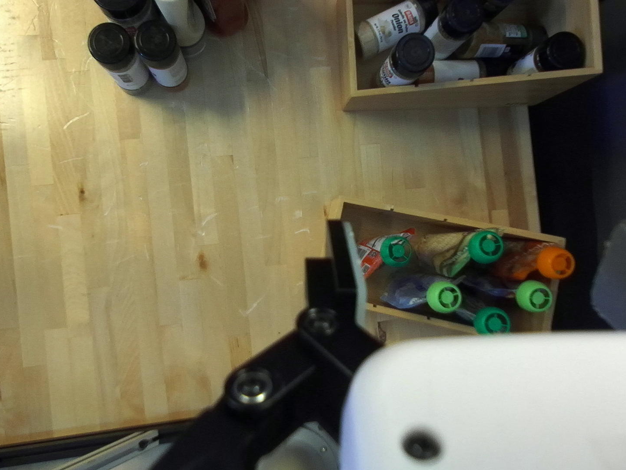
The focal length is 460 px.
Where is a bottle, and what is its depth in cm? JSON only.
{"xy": [109, 41], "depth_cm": 47.9}
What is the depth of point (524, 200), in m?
0.626
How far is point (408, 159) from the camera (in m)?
0.615
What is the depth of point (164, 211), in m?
0.587
